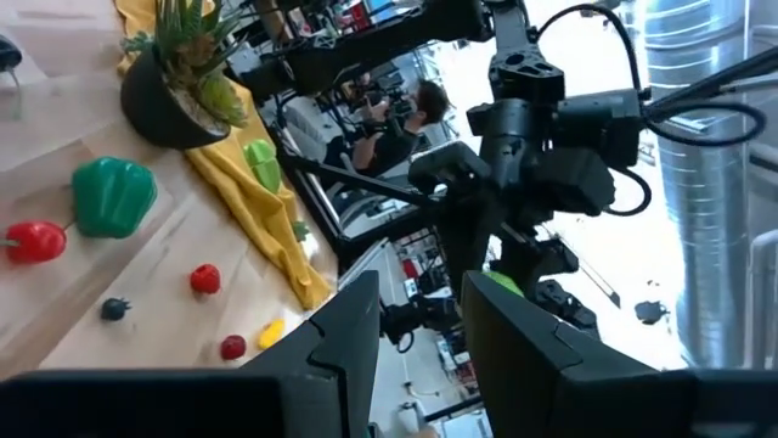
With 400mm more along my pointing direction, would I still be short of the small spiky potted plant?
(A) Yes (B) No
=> B
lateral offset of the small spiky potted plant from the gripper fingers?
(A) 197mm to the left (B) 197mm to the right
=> A
